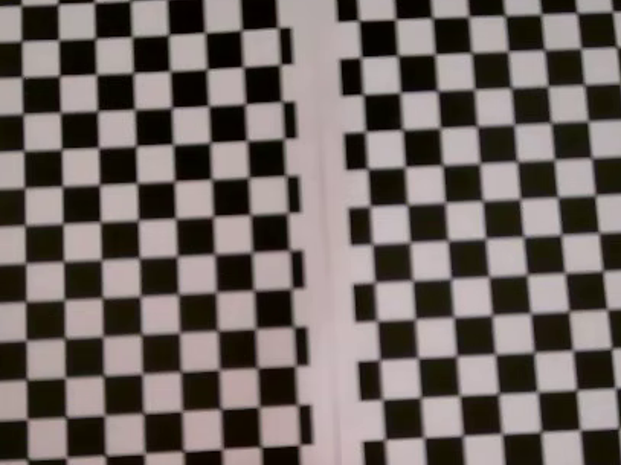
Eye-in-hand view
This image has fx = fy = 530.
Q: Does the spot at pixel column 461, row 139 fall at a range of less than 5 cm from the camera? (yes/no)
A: no
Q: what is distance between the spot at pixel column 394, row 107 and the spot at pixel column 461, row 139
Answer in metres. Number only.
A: 0.015
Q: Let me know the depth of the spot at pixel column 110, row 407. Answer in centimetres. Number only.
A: 9.6
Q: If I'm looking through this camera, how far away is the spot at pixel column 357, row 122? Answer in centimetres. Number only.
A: 10.4
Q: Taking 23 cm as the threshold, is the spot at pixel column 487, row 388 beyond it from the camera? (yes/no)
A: no
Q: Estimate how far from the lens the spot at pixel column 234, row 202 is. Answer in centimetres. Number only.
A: 10.2
